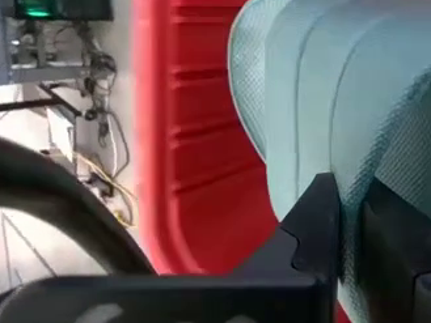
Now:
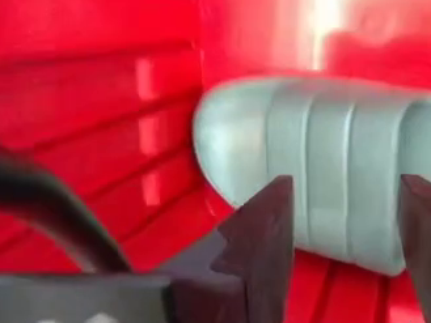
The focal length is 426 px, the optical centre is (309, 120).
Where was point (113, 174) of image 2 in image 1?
hidden
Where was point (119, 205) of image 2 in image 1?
hidden
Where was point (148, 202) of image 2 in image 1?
hidden
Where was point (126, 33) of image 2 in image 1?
hidden
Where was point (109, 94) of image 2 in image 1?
hidden
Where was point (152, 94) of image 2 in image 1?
hidden
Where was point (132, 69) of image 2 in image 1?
hidden
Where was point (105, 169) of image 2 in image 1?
hidden
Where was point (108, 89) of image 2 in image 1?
hidden
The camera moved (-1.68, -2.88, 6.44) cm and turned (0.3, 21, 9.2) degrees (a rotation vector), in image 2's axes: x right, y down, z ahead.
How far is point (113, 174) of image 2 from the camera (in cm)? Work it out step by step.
Same point in image 1: hidden, so can't triangulate
Estimated depth ≈ 20.7 cm
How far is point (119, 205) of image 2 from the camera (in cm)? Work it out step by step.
Same point in image 1: hidden, so can't triangulate
Estimated depth ≈ 21.4 cm
